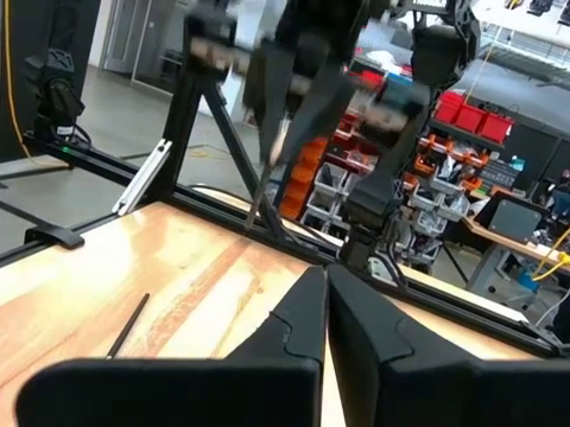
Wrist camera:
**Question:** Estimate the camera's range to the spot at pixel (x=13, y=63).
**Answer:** 223.1 cm

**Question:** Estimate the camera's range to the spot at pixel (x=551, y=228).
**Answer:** 229.5 cm

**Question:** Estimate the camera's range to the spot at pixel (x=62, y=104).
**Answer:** 67.3 cm

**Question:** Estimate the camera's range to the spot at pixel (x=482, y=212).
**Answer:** 211.9 cm

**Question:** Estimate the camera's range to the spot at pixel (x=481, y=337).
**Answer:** 60.9 cm

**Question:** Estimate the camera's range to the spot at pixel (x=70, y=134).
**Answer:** 71.5 cm

